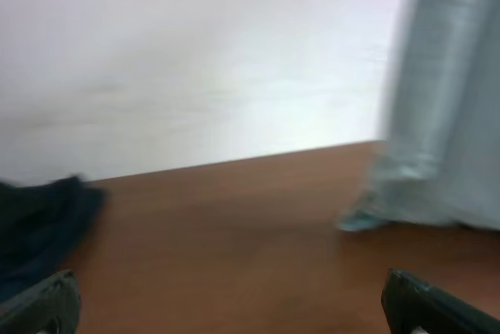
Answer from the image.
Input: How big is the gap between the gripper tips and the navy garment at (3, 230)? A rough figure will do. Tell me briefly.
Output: Distance is 401mm.
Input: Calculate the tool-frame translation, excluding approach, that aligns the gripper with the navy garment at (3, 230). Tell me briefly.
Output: Go 281mm left and 156mm down.
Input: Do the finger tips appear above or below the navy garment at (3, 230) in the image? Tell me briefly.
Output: In the image, the finger tips are below the navy garment at (3, 230).
